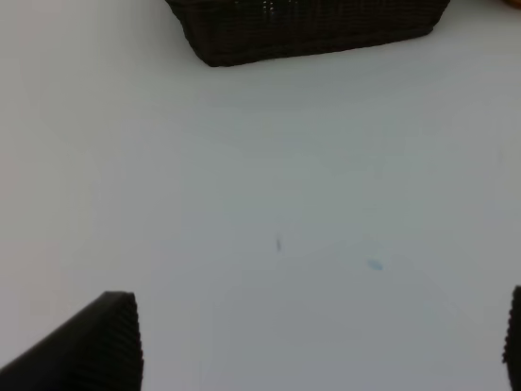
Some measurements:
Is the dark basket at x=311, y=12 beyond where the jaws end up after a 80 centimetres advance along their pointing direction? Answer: no
